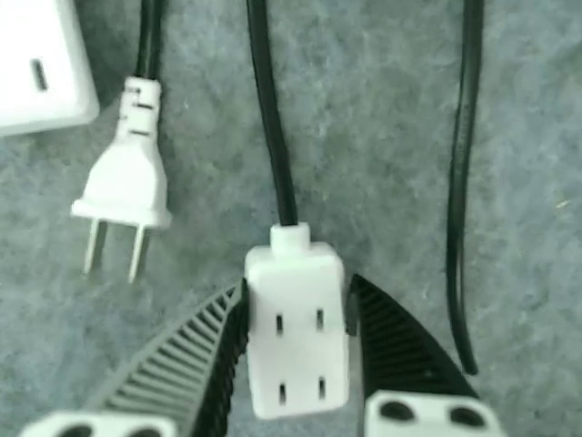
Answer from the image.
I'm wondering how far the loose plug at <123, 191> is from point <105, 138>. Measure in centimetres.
It comes to 2.0 centimeters.

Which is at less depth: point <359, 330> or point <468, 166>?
The nearer one is point <359, 330>.

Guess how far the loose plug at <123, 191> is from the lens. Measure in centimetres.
That's 10.7 centimeters.

